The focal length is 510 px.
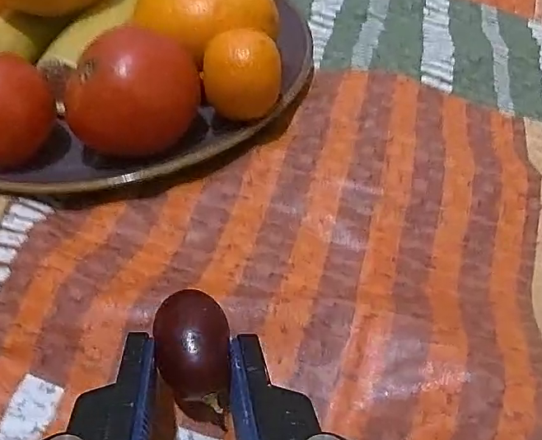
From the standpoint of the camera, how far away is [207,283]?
0.15 meters

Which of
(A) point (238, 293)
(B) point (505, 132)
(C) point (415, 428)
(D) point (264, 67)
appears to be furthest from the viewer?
(B) point (505, 132)

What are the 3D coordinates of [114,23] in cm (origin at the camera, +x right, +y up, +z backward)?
(-6.8, 8.9, -20.9)

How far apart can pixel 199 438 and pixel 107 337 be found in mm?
39

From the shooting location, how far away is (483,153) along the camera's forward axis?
19.7 cm

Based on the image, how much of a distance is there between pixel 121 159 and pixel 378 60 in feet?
0.44

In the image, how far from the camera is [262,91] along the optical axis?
0.18 m

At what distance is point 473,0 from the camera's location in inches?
11.48

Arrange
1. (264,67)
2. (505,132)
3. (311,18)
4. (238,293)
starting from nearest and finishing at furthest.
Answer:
1. (238,293)
2. (264,67)
3. (505,132)
4. (311,18)

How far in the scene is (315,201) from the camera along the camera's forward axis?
0.18 meters

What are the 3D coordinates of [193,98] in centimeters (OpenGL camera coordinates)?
(-2.7, 4.3, -17.7)

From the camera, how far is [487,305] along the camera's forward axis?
0.16m

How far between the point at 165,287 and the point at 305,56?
0.406ft

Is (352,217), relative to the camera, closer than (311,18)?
Yes

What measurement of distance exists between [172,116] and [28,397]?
4.08 inches

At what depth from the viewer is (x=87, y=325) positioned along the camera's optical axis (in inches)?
5.37

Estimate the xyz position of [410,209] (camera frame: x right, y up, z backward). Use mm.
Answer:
(50, 4, -178)

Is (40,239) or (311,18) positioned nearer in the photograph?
(40,239)

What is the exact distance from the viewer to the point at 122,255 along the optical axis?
0.522ft

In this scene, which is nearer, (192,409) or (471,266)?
(192,409)

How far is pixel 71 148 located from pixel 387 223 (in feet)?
0.42

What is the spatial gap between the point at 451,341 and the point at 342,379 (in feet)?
0.12

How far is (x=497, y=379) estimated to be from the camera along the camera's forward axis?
133 millimetres
